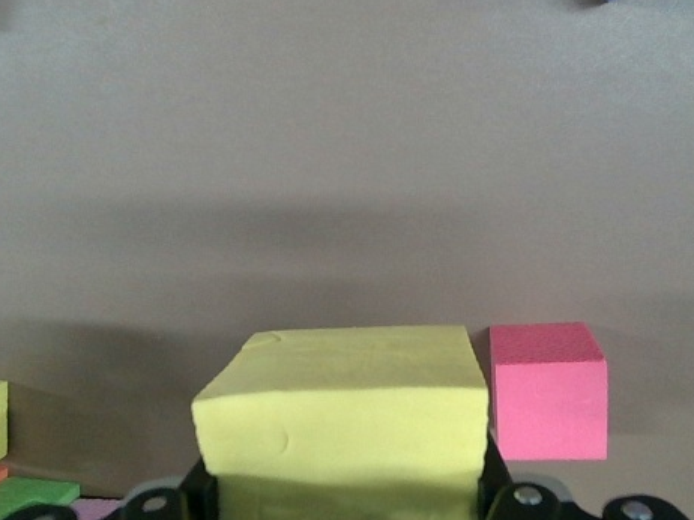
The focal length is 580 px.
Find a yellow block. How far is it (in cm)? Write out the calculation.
Position in the image: (343, 436)
Opposite edges: (203, 454), (482, 454)
Apparent span = 482 - 203 = 279 px
True span: about 6.0 cm
Distance = focal length * true span / apparent span = 580 * 6.0 / 279 = 12.5 cm
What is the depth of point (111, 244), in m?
0.396
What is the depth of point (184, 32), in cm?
36.3
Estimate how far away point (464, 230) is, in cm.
36.5
